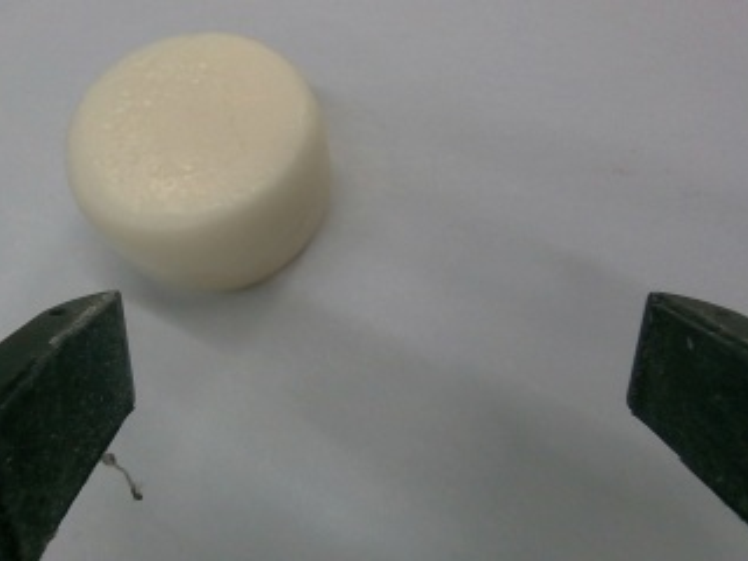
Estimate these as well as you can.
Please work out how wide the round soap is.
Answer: 2.4 in.
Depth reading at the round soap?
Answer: 4.6 in.
